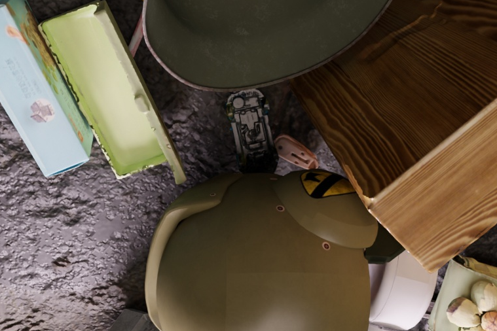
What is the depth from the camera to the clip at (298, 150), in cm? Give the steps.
Opposite edges: (274, 140), (318, 167)
Actual size across the view ≈ 6.1 cm
Apparent size = √((318 - 274)² + (167 - 140)²) = 52 px
Focal length ≈ 600 px
Distance from the camera = focal length · actual size / apparent size = 600 · 6.1 / 52 = 70.4 cm
